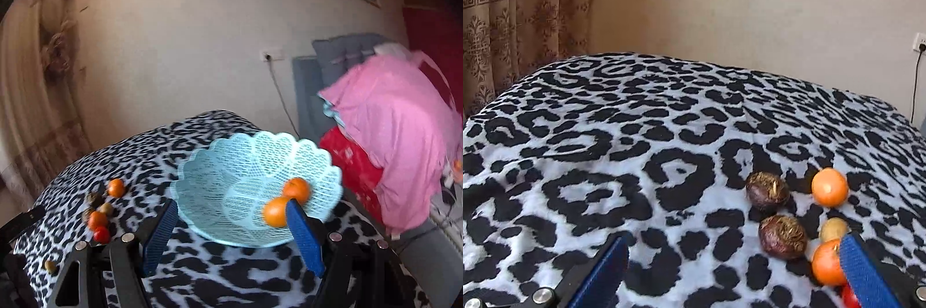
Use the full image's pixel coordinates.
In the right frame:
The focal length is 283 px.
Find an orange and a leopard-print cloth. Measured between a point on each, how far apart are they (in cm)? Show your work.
Orange: at (828, 187), depth ≈ 26.6 cm
Leopard-print cloth: at (553, 176), depth ≈ 21.6 cm
Difference across the image ≈ 25.5 cm
Depth difference = 26.6 − 21.6 = 5.0 cm
Total distance = √(difference across the image² + depth difference²) = √(25.5² + 5.0²) = 26.0 cm
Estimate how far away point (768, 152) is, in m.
0.319
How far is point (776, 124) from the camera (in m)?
0.383
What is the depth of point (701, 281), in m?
0.185
